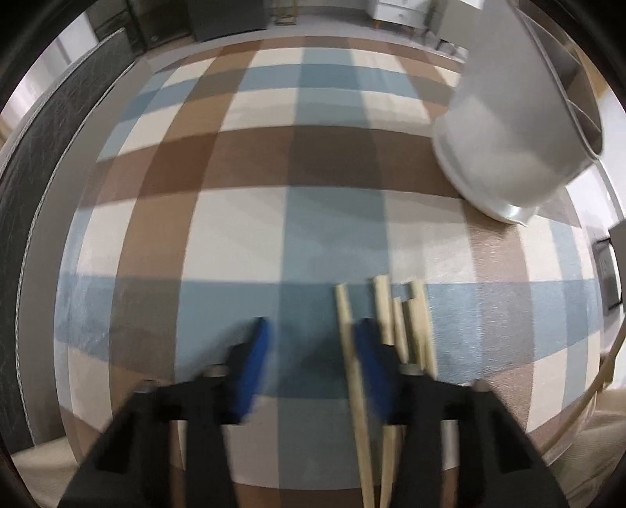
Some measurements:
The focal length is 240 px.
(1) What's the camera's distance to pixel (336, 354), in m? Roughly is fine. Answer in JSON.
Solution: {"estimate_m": 0.12}
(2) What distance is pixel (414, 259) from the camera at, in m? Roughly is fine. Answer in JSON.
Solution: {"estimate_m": 0.14}
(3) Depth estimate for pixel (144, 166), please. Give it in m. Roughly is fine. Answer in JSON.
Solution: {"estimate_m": 0.16}
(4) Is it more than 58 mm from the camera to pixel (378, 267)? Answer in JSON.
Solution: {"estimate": true}
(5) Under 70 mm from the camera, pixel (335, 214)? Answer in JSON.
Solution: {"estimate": false}
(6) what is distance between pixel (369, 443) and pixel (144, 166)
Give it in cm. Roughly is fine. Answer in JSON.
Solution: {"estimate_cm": 27}
